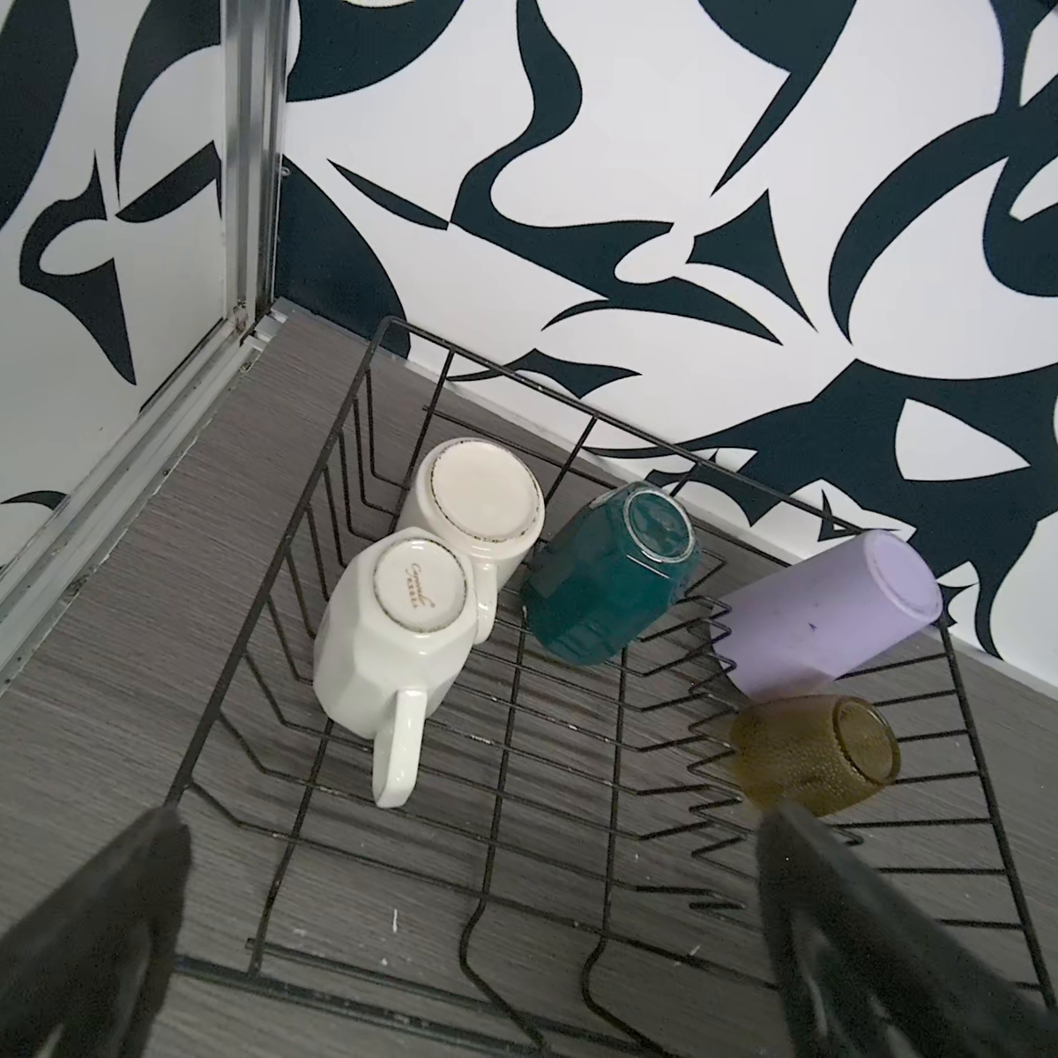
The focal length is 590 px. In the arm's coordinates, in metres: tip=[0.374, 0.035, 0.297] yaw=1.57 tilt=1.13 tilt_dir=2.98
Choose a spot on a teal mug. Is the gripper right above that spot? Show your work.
Teal mug: at (604, 577)
Going straight down, the gripper lands at: (292, 932)
Error right in the image ≈ 0.140 m
Error up in the image ≈ 0.158 m
Image right, in the arm's axes = (cos(yaw), sin(yaw)) = (cos(1.57), sin(1.57)) = (0.001, 1.000)
Image up, in the arm's axes = (-sin(yaw), cos(yaw)) = (-1.000, 0.001)
Move = error right × image right + error up × image up = 0.140 × (0.001, 1.000) + 0.158 × (-1.000, 0.001) = (-0.158, 0.140) m
Goal = tip + move = (0.374, 0.035) + (-0.158, 0.140) = (0.216, 0.175) m
Distance to move = √((-0.158)² + 0.140²) = 0.211 m
Lined up (within 0.02 m)? 0.211 ≥ 0.02, so no
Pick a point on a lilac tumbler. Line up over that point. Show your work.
Lilac tumbler: at (827, 604)
Going straight down, the gripper lands at: (292, 932)
Error right in the image ≈ 0.299 m
Error up in the image ≈ 0.164 m
Image right, in the arm's axes = (cos(yaw), sin(yaw)) = (cos(1.57), sin(1.57)) = (0.001, 1.000)
Image up, in the arm's axes = (-sin(yaw), cos(yaw)) = (-1.000, 0.001)
Move = error right × image right + error up × image up = 0.299 × (0.001, 1.000) + 0.164 × (-1.000, 0.001) = (-0.164, 0.299) m
Goal = tip + move = (0.374, 0.035) + (-0.164, 0.299) = (0.210, 0.334) m
Distance to move = √((-0.164)² + 0.299²) = 0.341 m
Lined up before moving (within 0.02 m)? 0.341 ≥ 0.02, so no
